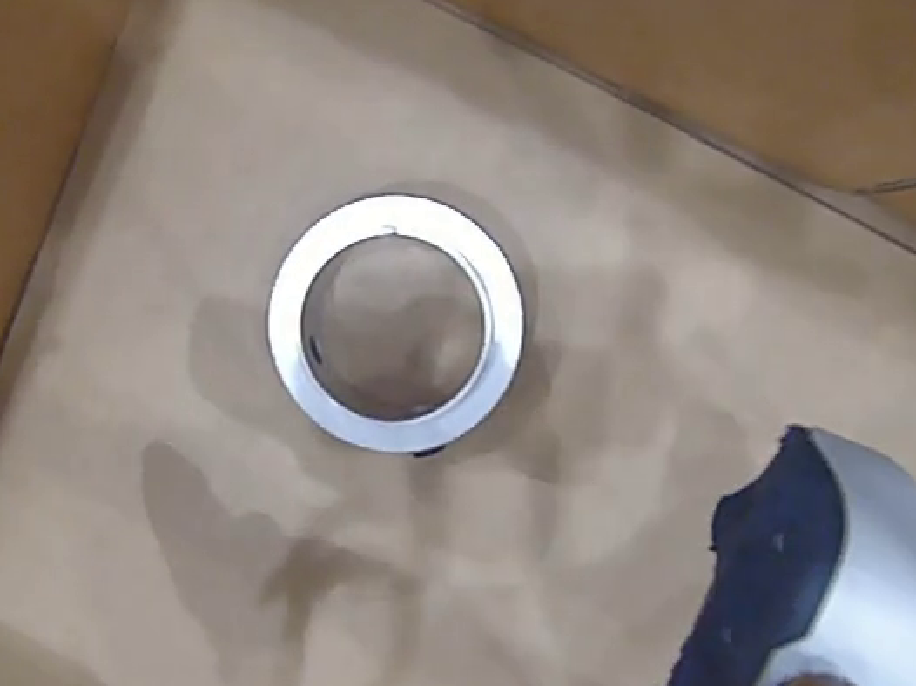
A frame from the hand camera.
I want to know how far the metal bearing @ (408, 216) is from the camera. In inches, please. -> Close to 6.0 in.
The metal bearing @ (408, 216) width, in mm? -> Best guess: 49 mm.
